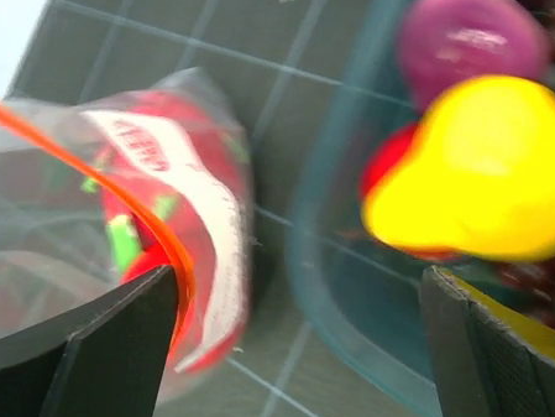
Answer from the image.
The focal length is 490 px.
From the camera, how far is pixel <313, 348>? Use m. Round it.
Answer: I'd estimate 0.32 m.
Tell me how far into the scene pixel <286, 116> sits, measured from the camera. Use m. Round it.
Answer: The camera is 0.37 m from pixel <286, 116>.
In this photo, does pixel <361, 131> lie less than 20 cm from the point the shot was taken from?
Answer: nope
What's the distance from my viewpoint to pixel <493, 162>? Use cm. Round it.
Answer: Estimated at 16 cm.
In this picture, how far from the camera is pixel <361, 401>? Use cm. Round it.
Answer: 30 cm from the camera.
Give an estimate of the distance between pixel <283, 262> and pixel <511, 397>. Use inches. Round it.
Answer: Close to 10 in.
